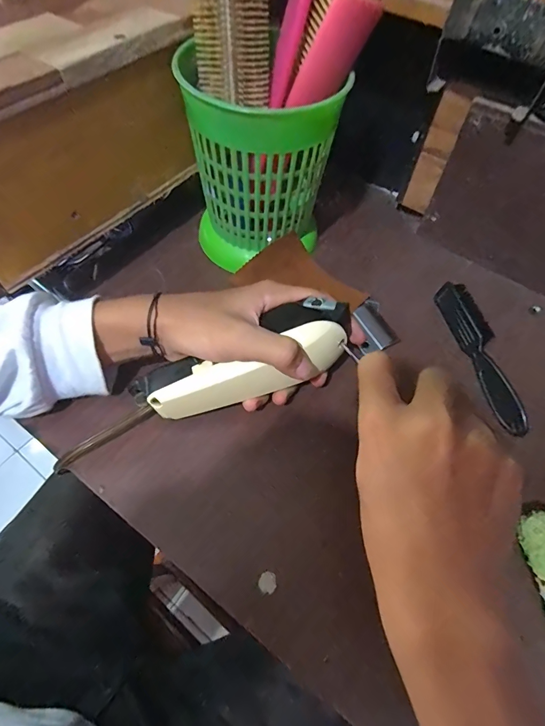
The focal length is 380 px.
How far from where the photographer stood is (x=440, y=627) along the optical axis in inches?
6.16

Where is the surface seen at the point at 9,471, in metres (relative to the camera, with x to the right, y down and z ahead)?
(-0.731, 0.303, 1.067)

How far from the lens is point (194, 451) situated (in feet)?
0.908

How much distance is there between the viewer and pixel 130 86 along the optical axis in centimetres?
26.4

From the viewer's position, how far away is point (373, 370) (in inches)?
8.25

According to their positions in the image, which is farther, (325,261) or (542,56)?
(325,261)

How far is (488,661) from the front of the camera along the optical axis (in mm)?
153

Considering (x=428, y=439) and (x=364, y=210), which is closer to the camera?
(x=428, y=439)

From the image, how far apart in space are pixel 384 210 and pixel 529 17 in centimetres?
19.4

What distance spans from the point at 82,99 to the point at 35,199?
0.071 meters

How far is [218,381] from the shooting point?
25.3 cm

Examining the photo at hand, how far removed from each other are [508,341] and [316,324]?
201mm

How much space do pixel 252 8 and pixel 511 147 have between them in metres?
0.213

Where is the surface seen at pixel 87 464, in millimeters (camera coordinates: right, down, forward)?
(-129, 71, 268)

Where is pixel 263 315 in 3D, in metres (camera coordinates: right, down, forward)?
(-0.006, -0.033, 0.261)

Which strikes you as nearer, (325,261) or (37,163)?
(37,163)

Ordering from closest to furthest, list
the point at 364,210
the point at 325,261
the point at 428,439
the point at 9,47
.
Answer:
the point at 428,439 → the point at 9,47 → the point at 325,261 → the point at 364,210

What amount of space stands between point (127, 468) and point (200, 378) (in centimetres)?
8.3

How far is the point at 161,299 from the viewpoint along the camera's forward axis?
256mm

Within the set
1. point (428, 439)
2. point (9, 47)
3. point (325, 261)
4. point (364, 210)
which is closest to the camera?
point (428, 439)

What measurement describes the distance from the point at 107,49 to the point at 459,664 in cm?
37.5

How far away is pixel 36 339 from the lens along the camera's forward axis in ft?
0.803

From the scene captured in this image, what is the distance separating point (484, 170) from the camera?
1.044 ft
